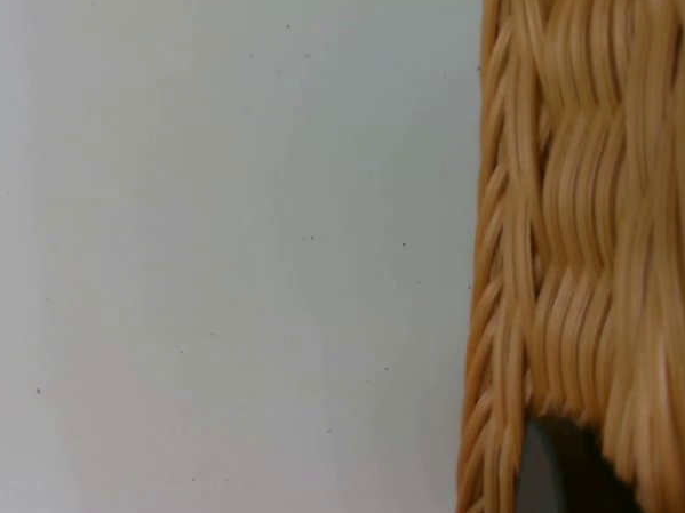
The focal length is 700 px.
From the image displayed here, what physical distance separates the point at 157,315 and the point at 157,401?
0.96 inches

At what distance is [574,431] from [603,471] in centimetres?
1.2

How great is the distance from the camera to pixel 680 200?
0.090 meters

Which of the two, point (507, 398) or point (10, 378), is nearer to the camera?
point (507, 398)

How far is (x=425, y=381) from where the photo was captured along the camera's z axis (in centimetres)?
23.7

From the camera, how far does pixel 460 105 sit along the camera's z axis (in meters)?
0.241

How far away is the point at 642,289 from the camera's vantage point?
95 millimetres

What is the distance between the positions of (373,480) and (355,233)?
0.265 feet

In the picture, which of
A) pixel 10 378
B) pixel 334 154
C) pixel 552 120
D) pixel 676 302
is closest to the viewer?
pixel 676 302

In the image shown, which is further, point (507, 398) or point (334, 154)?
point (334, 154)

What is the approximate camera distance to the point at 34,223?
18.6 centimetres

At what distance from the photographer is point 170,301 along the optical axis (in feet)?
0.659

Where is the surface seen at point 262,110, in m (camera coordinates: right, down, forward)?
(-0.024, -0.044, 0.212)

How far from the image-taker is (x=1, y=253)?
0.599 feet

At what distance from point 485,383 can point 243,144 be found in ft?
0.352

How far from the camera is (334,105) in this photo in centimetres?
22.1

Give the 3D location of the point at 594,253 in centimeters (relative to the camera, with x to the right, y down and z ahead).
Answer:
(4.0, -0.1, 11.2)
